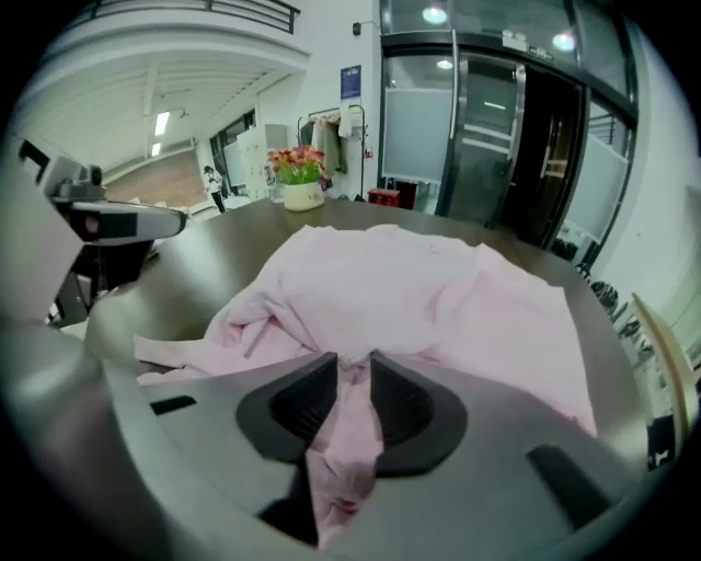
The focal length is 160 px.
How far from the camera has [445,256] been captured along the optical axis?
261 mm

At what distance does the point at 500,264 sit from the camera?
23.4 cm

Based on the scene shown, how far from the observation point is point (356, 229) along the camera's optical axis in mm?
356

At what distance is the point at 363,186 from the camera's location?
2094 mm

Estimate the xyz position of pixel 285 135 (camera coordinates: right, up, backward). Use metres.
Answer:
(-1.106, 2.328, -2.187)

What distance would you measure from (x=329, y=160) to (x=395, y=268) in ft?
6.667

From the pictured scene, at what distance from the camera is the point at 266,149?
6.759ft

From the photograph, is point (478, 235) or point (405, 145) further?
point (405, 145)

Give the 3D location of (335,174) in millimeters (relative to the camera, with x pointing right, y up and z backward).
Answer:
(-229, 1470, -2236)

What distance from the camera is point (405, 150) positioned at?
1.894 metres

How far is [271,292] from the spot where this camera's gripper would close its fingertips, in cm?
9.9

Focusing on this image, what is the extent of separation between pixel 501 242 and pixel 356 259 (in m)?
0.391

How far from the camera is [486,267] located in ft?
0.767

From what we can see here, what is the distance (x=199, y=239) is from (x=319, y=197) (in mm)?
368

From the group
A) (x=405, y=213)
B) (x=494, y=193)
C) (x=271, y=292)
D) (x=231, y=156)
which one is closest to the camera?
(x=271, y=292)

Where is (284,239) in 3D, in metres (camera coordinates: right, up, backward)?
(-0.136, 0.070, -0.318)

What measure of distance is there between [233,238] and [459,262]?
0.471 meters

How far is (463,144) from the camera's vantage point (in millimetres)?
1452

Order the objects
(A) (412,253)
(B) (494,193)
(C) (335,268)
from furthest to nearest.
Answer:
1. (B) (494,193)
2. (A) (412,253)
3. (C) (335,268)

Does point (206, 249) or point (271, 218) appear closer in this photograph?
point (206, 249)

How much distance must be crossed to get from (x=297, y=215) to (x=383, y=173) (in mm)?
2327

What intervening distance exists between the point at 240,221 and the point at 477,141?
2480 mm

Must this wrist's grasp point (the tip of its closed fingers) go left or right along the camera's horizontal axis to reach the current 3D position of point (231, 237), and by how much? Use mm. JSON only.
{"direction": "left", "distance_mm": 281}

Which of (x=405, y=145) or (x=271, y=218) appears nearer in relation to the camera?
(x=271, y=218)

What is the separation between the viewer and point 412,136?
1.737 m

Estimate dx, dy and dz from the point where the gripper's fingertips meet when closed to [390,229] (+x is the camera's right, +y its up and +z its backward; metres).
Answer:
(0.086, 0.142, -0.215)
